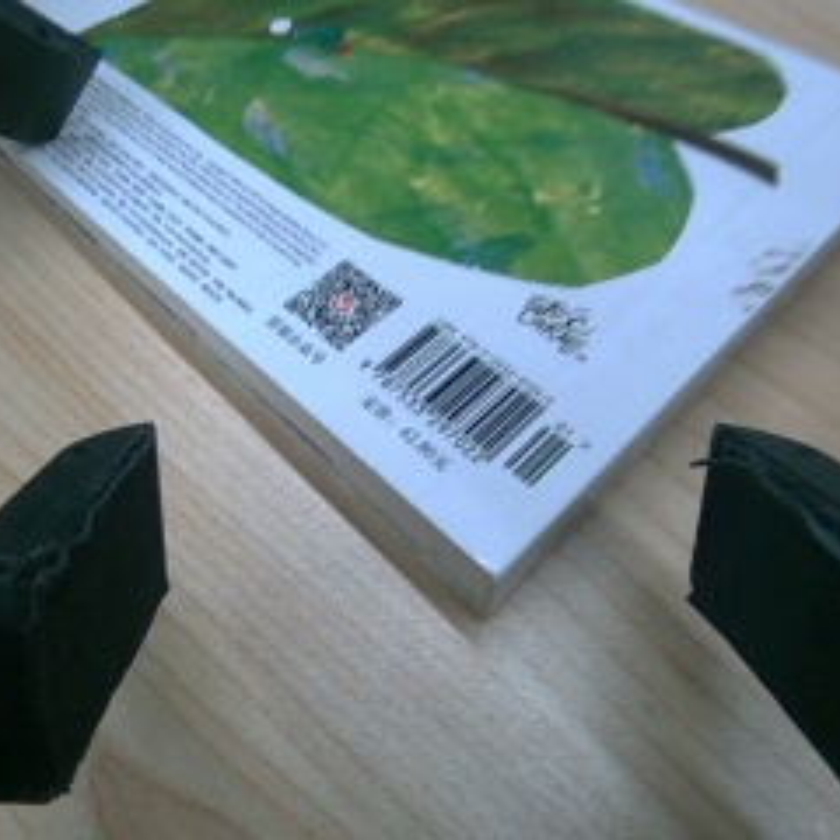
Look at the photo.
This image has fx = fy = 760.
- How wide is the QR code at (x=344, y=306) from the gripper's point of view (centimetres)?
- It's about 1.3 cm across.
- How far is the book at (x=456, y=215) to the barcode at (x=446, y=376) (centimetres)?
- Somewhere around 3.5 cm.
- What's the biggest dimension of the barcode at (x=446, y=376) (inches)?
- Probably 0.9 in.
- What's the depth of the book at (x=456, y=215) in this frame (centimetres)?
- 13.5 cm from the camera.
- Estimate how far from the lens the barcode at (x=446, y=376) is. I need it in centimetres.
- I'd say 11.7 cm.
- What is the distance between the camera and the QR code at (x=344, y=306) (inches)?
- 5.0 in or so.
